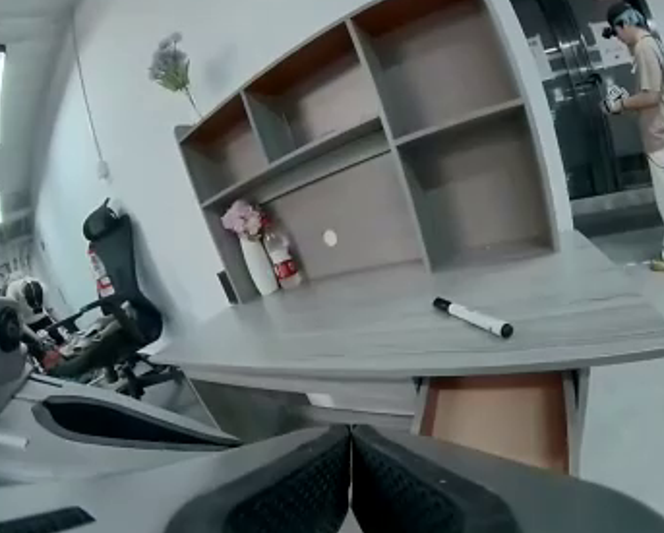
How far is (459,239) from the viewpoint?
2.151ft

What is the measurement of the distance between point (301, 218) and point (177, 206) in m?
0.686

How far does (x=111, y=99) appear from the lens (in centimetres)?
125.4

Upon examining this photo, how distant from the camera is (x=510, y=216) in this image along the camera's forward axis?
0.581 m

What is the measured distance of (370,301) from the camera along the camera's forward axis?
54.9 centimetres

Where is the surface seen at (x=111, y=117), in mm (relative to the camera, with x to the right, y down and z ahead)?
(-1191, -811, 1297)

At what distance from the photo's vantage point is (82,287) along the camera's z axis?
217.6 centimetres

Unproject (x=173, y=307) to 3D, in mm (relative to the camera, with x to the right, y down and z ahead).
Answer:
(-877, 217, 1506)

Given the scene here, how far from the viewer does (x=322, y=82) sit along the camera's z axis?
27.54 inches

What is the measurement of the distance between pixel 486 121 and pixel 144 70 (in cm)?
138.7

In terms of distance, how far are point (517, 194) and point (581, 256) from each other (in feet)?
0.722

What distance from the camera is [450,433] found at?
33.9cm

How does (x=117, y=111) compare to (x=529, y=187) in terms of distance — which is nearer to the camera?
(x=529, y=187)

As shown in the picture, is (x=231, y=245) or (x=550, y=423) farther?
(x=231, y=245)

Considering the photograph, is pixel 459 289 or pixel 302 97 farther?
pixel 302 97

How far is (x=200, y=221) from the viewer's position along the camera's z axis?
3.772ft

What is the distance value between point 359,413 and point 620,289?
2.486ft

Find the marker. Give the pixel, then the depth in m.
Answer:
(471, 318), 0.338 m
